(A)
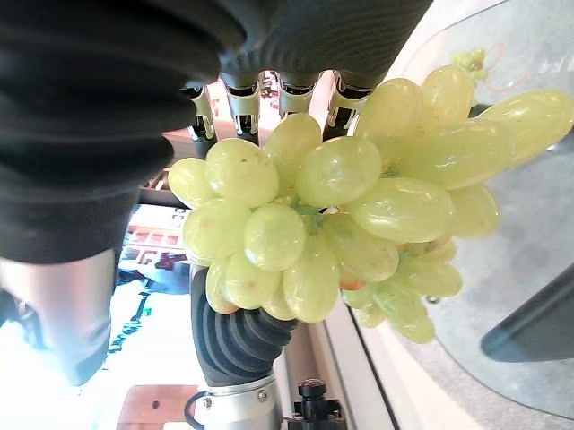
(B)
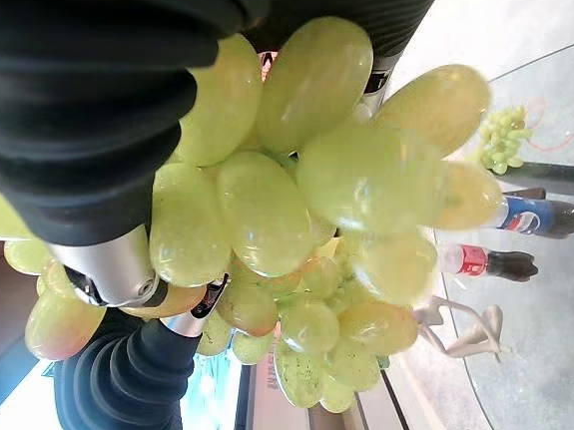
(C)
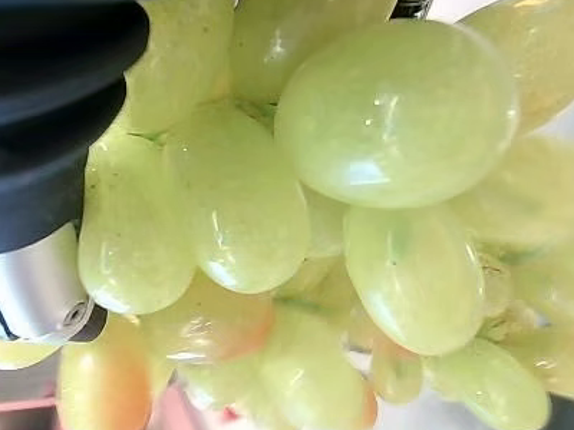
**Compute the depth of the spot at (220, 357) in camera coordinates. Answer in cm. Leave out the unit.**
10.0

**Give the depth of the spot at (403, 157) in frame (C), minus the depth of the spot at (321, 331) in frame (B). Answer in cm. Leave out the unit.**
-6.7

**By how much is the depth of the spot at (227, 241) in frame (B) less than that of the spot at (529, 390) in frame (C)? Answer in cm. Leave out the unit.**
3.7

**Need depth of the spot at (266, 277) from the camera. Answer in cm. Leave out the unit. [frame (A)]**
10.4

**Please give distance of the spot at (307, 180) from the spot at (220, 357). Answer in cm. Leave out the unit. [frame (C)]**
4.9

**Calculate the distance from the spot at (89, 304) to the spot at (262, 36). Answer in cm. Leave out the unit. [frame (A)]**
8.7

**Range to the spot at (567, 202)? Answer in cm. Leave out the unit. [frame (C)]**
8.4

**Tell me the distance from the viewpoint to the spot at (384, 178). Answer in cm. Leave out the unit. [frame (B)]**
7.1

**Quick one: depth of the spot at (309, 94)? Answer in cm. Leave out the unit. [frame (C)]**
7.1

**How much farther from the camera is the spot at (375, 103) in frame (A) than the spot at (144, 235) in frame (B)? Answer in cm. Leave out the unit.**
2.4

